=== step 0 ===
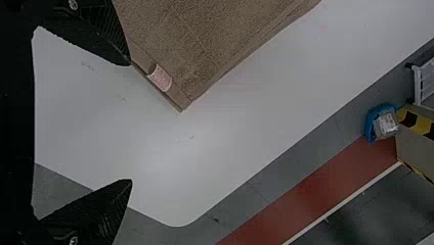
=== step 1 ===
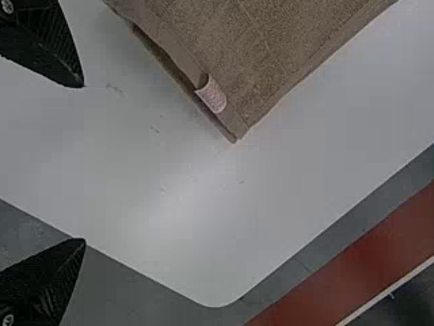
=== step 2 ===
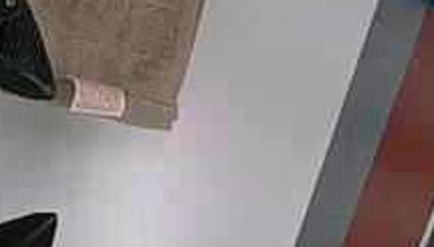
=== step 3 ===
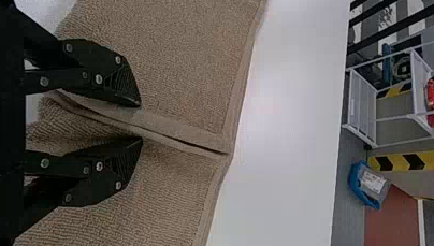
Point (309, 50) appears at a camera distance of 366 millimetres.
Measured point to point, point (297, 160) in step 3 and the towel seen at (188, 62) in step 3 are 181 millimetres apart.
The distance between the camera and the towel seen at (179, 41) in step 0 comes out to 246 millimetres.
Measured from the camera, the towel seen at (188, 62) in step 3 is 236 millimetres away.
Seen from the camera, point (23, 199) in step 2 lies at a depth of 231 millimetres.
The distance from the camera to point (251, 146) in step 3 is 265 millimetres.
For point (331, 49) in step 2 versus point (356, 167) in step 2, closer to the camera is point (331, 49) in step 2.
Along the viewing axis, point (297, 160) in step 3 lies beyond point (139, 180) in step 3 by 101 millimetres.
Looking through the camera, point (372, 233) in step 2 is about 2154 millimetres away.
